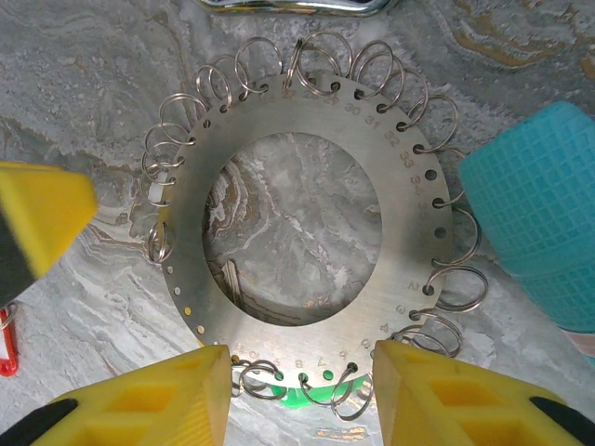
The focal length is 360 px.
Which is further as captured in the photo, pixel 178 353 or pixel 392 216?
pixel 178 353

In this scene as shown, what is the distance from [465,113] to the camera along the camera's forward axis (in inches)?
5.58

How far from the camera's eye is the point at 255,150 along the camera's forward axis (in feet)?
0.572

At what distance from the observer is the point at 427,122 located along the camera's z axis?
14.7 centimetres

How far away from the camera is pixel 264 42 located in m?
0.170

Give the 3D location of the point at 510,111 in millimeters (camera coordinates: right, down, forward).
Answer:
(80, -43, 136)

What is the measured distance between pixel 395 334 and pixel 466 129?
8.6 centimetres

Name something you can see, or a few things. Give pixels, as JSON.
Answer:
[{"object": "keyring", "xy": [482, 294]}]

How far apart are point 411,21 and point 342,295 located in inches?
4.68

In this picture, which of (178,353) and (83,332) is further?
(83,332)

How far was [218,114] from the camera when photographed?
17.9cm

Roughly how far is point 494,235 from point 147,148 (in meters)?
0.172

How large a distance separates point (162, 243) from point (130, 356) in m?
0.073

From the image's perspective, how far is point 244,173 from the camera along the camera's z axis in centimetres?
17.7

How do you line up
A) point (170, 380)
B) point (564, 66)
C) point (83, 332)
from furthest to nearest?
point (83, 332) → point (564, 66) → point (170, 380)

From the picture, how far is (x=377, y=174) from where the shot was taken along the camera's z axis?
6.03 inches

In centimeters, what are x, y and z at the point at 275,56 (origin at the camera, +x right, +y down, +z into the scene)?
(-1.1, -7.8, 16.8)

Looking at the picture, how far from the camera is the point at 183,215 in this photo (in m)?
0.184
